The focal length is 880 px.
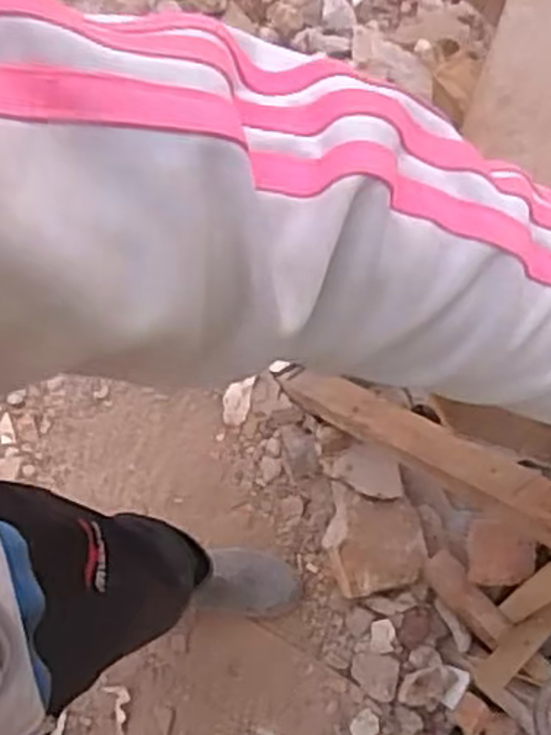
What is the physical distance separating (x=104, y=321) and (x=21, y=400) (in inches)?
53.00

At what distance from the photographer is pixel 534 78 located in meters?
0.498

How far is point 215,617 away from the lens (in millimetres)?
1390

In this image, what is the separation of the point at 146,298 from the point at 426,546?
1185mm

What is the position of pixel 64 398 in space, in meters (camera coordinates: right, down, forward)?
(-0.341, 0.058, 1.515)

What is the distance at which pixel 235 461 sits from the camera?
1.497 meters

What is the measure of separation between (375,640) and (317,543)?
0.614 ft

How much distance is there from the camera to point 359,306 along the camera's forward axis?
0.287 metres

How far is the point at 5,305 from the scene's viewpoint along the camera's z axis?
0.735 feet

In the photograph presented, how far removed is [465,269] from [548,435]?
0.161 m

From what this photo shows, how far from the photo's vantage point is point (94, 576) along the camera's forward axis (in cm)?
72.1

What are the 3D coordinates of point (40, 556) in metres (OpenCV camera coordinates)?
(-0.181, 0.149, 0.703)

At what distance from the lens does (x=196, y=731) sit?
1.339 meters

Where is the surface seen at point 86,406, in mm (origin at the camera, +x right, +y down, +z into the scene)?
(-308, 71, 1522)

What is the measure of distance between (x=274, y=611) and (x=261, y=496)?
0.641 ft

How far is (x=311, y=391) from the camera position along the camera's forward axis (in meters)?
1.447

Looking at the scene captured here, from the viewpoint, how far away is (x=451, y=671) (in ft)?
4.204

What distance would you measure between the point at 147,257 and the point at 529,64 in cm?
34.7
